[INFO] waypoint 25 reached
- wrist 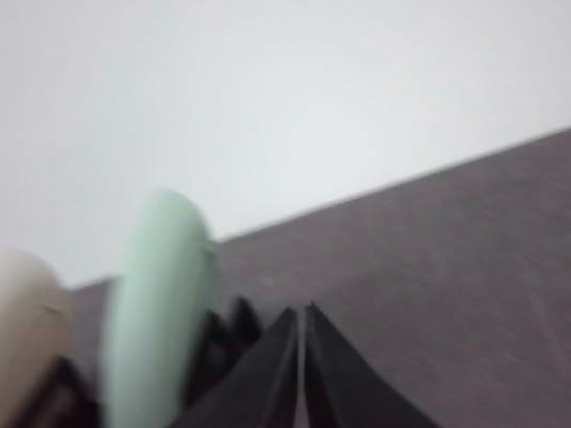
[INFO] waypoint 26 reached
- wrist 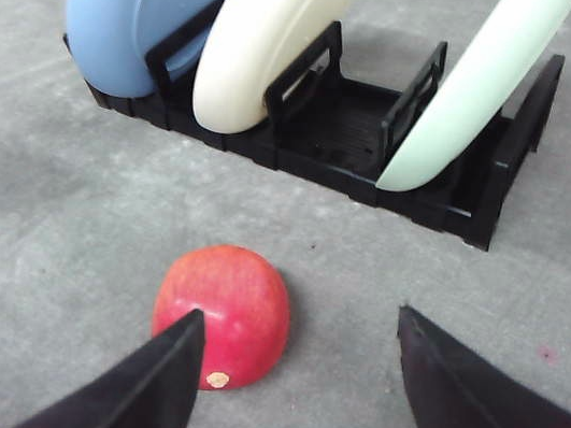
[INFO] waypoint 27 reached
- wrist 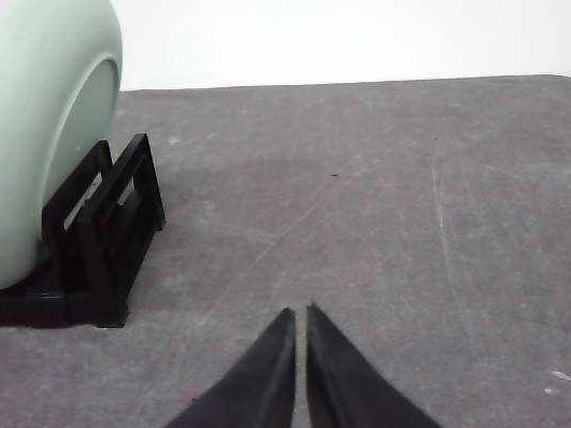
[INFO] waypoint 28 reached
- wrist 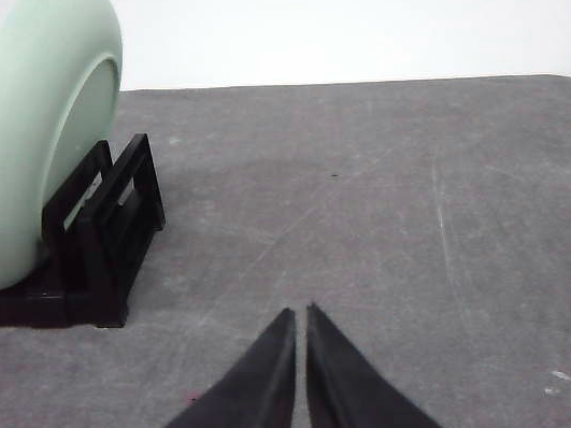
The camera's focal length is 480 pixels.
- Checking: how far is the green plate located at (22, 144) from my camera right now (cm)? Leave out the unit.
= 22.4
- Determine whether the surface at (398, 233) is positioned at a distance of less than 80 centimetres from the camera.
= Yes
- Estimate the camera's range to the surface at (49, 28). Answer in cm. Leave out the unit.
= 22.8
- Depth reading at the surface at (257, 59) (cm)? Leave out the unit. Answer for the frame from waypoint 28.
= 68.7
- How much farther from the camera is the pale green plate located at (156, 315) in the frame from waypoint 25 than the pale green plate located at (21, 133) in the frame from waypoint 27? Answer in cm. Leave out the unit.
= 5.7
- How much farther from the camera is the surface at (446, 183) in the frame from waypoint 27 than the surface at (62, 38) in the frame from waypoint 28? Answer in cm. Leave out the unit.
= 20.2
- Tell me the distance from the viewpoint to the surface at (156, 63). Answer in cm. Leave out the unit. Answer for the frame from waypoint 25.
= 67.4
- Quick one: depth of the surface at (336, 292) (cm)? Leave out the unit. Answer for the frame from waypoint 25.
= 49.9
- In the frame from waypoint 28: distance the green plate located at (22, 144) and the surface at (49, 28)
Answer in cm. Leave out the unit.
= 5.6
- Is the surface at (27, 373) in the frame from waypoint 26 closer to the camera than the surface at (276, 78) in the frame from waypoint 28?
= Yes
